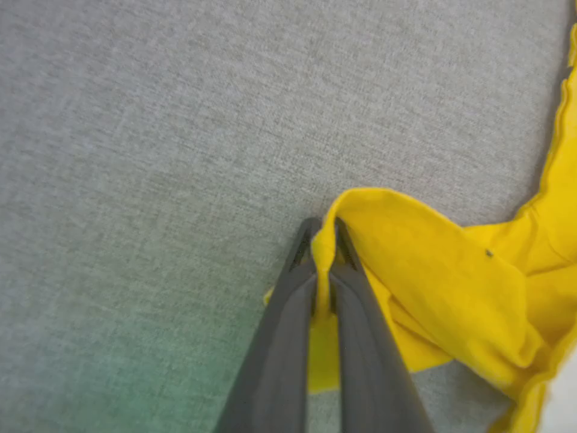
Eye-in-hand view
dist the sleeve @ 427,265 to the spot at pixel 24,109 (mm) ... 132
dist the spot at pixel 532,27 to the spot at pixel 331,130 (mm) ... 119
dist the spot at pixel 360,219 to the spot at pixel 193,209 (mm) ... 53
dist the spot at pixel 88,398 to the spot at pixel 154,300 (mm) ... 33
